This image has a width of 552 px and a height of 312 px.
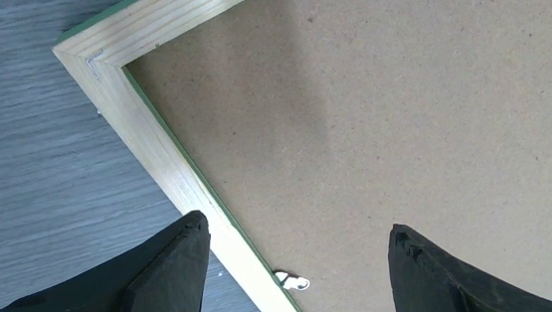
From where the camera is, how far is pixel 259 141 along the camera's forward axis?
18.6 centimetres

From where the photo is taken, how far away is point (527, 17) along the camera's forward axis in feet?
0.62

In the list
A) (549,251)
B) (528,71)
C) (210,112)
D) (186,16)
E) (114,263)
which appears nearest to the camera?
(114,263)

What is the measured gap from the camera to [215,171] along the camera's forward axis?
7.43 inches

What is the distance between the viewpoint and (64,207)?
0.617 feet

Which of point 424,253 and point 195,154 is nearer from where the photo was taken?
point 424,253

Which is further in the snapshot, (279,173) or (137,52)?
(279,173)

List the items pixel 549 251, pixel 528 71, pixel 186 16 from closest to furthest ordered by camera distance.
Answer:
pixel 186 16, pixel 528 71, pixel 549 251

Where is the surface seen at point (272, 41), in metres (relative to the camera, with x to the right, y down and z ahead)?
(-0.001, -0.044, 0.169)

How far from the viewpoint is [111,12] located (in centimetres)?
15.2

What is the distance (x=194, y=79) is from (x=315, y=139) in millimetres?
58

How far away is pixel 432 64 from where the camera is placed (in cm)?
18.8

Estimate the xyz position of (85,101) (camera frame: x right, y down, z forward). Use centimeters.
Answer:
(-7.2, -2.0, 17.0)

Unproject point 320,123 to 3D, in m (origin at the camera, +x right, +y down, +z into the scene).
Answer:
(0.020, -0.014, 0.189)

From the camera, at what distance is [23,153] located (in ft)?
0.57

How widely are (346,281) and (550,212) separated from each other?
0.464ft

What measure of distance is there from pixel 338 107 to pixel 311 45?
0.03 m

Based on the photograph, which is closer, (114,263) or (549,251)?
(114,263)

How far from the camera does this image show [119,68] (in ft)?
0.52

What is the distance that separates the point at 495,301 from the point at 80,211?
17.1 cm

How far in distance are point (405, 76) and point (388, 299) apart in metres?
0.14

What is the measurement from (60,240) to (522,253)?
271 mm

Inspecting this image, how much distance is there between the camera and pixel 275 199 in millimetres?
201
